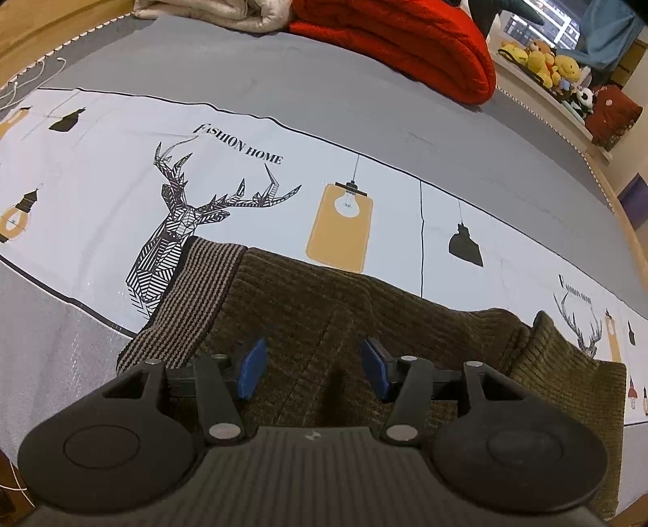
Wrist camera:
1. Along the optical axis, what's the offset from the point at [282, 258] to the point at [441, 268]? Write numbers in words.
one hundred eleven millimetres
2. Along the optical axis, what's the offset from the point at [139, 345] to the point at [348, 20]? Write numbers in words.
four hundred sixteen millimetres
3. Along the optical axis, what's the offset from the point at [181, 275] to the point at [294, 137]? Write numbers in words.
one hundred ninety-two millimetres
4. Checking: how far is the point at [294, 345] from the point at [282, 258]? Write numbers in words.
sixty-six millimetres
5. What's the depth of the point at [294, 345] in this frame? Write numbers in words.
two hundred six millimetres
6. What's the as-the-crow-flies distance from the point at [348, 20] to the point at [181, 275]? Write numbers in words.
seven hundred seventy-one millimetres
